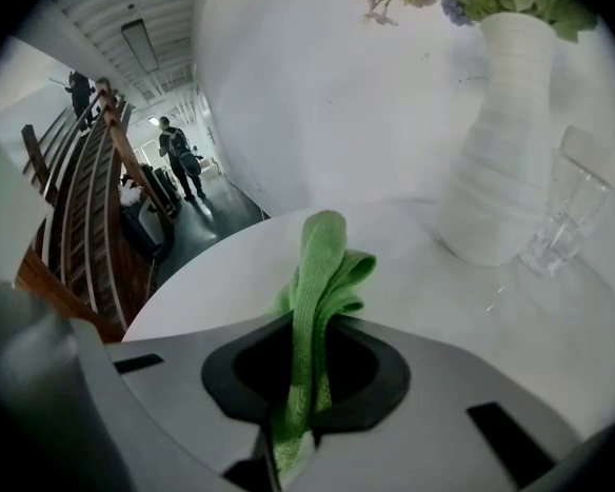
direct distance the round white tabletop at (420, 319)–the spot at (378, 184) = 340 mm
the green cloth at (317, 288) camera range = 96 mm
closer to camera (the spot at (212, 211) vs the spot at (436, 155)) = The spot at (436, 155)
dist the spot at (233, 196) to the green cloth at (317, 288) = 2483 mm
